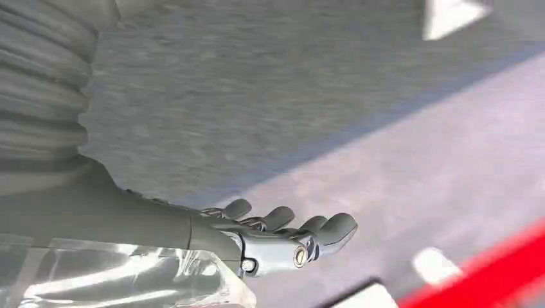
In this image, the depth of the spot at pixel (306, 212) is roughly 1.476 m.
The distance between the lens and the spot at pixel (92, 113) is 0.880 m.
